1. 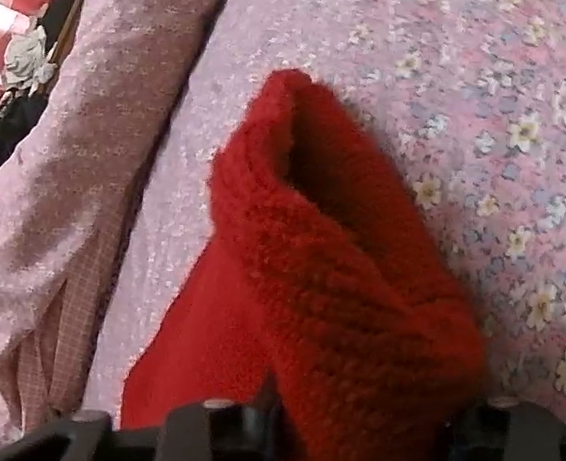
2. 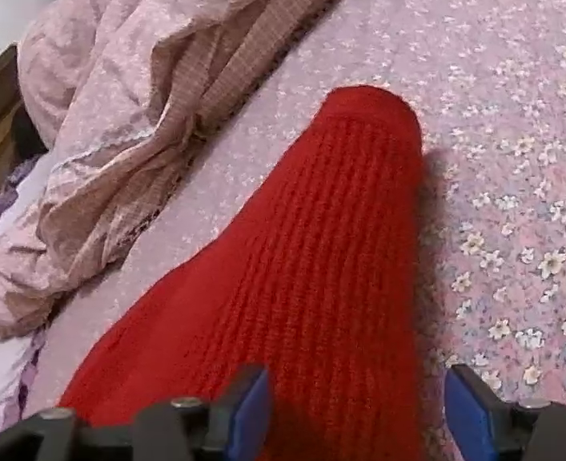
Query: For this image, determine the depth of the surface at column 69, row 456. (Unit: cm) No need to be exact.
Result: 8
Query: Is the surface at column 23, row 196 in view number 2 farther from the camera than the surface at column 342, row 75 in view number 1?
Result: Yes
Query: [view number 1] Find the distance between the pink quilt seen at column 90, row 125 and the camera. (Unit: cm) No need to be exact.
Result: 67
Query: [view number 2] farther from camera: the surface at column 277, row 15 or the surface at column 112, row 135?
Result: surface at column 112, row 135
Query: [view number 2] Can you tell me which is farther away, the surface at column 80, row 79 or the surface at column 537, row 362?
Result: surface at column 80, row 79
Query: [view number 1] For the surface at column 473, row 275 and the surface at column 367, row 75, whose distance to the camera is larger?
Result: surface at column 367, row 75
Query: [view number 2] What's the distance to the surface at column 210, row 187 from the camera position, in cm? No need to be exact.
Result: 62
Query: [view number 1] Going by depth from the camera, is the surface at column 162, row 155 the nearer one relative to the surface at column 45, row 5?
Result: Yes
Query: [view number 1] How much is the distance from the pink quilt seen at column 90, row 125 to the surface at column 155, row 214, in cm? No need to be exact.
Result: 15
